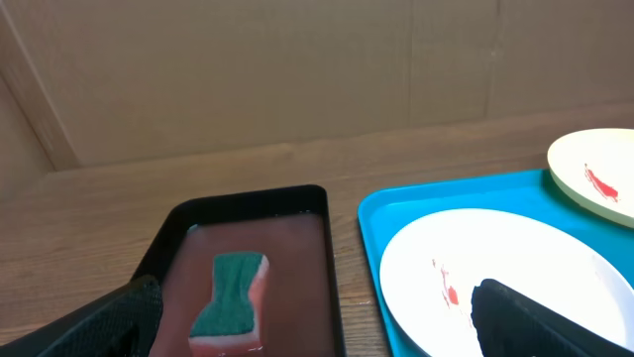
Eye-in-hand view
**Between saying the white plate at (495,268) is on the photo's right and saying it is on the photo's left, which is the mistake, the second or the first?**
the second

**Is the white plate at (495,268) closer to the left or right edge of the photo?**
right

